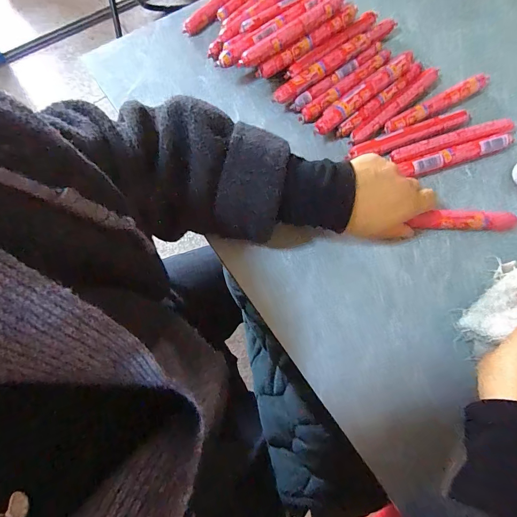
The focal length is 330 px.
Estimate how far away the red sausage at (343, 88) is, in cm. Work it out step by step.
Opposite edges: (301, 120), (388, 50)
Actual size ≈ 14.6 cm
Size in the image = √((388 − 301)² + (120 − 50)²) = 112 px
Distance = focal length × actual size ÷ size in the image = 330 × 14.6 ÷ 112 = 43.0 cm
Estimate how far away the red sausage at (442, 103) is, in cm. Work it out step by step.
Opposite edges: (386, 132), (488, 77)
Actual size ≈ 14.4 cm
Size in the image = √((488 − 386)² + (132 − 77)²) = 116 px
Distance = focal length × actual size ÷ size in the image = 330 × 14.4 ÷ 116 = 41.0 cm
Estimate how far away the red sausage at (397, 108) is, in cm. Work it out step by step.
Opposite edges: (352, 144), (438, 70)
Actual size ≈ 14.3 cm
Size in the image = √((438 − 352)² + (144 − 70)²) = 113 px
Distance = focal length × actual size ÷ size in the image = 330 × 14.3 ÷ 113 = 41.8 cm
